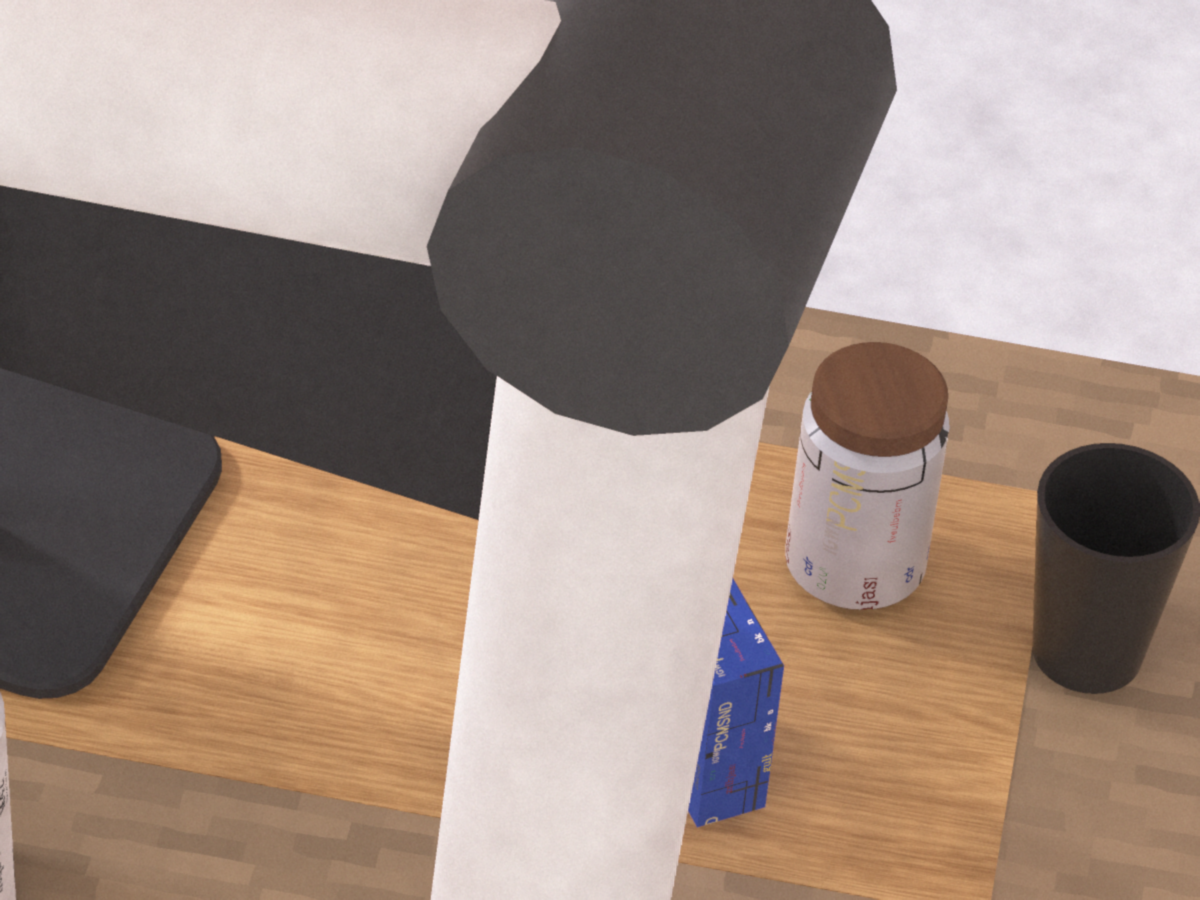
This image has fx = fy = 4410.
1. Camera-to-jar near 867,475 range? Report lengths in feet. Just the number.
6.1
2. Could you estimate how far the cup near 1106,561 is from the camera? Report lengths in feet. Just the number.
5.9
3. distance from camera to the surface at 1114,650? Report lengths in feet. Just the number.
6.1
4. depth from camera for the surface at 920,317
Report lengths in feet. Just the number.
10.6
5. Quick one: depth of the surface at 939,606? Report lengths in feet. Just the number.
6.3
6. The surface at 556,22 closer than 8ft to the lens? Yes or no?
yes
7. Of the surface at 638,862 and the surface at 899,811, which sits deeper in the scene?
surface at 899,811
